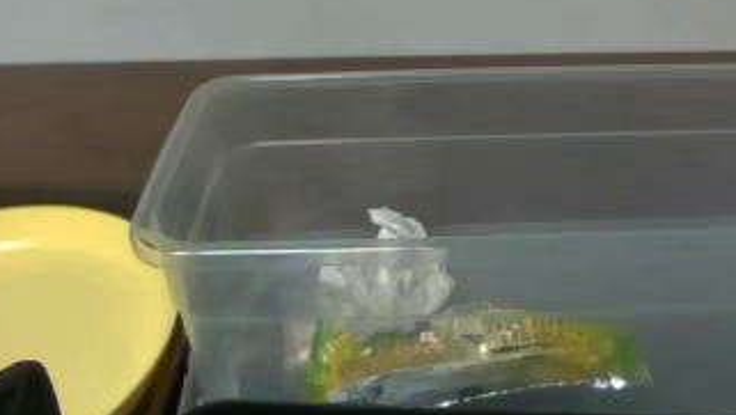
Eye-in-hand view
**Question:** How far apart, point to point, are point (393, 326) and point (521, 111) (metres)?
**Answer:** ~0.127 metres.

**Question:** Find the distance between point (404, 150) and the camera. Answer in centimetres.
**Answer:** ~35.4 centimetres.

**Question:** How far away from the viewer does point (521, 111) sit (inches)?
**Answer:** ~13.5 inches.

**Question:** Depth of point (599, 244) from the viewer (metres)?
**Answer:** ~0.243 metres.

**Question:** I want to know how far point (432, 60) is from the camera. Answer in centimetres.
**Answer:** ~61.2 centimetres.

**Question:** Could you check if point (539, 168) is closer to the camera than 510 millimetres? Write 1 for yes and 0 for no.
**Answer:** 1

